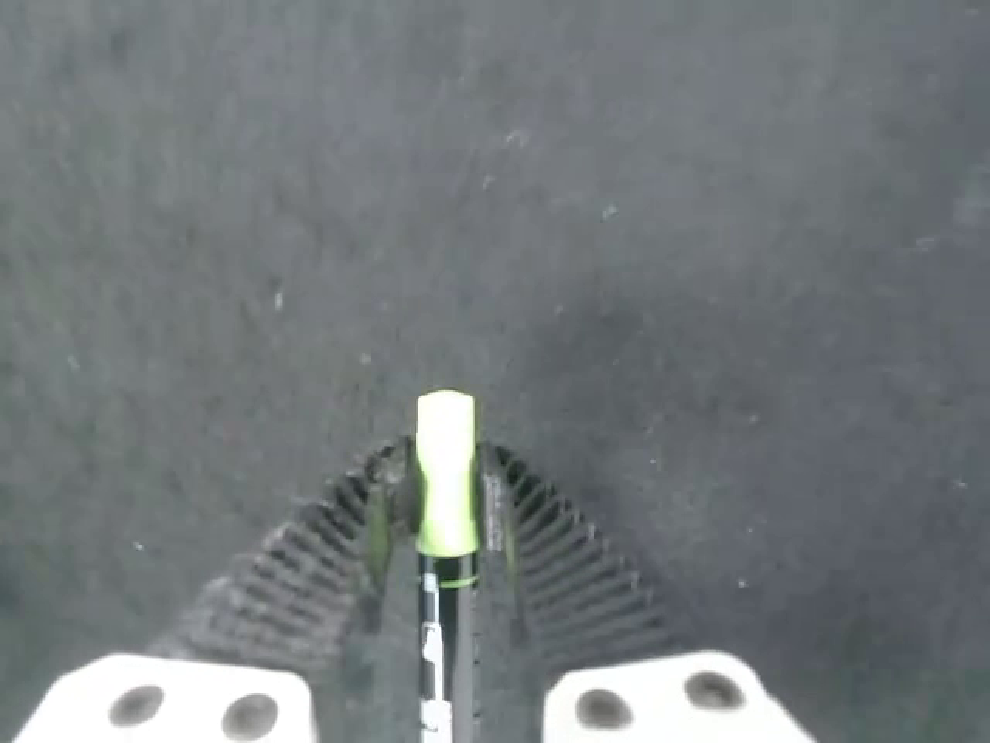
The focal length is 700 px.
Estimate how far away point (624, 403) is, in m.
0.156
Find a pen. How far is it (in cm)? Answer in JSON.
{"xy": [446, 513], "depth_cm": 12.2}
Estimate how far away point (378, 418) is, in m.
0.157
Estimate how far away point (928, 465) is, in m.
0.159
